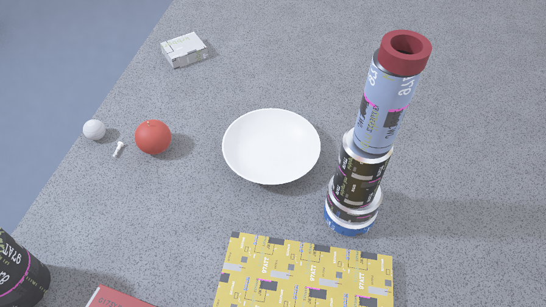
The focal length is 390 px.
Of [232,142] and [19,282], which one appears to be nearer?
[19,282]

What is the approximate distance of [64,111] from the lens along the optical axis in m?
1.794

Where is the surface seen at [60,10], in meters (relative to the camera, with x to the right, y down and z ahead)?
(-1.262, -0.850, 2.304)

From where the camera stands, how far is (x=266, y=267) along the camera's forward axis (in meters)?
0.577

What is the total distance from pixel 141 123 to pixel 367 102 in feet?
1.428

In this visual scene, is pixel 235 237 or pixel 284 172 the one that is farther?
pixel 284 172

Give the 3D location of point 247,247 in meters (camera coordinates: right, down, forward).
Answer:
(-0.040, 0.143, 0.596)

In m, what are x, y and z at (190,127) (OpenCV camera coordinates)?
(-0.165, -0.052, 0.775)

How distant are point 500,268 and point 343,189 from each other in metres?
0.285

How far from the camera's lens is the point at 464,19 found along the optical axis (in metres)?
1.013

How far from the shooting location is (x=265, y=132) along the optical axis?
760 mm

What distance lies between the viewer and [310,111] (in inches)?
31.65

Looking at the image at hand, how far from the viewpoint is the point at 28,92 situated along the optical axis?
6.126 feet

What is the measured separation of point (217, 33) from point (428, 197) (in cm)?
62.7

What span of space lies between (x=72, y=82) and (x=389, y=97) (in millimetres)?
1893

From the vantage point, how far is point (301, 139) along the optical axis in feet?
2.434

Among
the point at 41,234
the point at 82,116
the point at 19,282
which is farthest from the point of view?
the point at 82,116

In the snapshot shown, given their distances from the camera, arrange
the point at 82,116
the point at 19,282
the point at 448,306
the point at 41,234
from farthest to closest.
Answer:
the point at 82,116
the point at 41,234
the point at 448,306
the point at 19,282

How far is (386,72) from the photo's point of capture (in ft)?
1.283

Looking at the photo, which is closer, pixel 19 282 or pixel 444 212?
pixel 19 282

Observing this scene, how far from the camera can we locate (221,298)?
1.800ft

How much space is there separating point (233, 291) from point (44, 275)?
27.5cm

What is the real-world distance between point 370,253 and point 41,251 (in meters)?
0.513
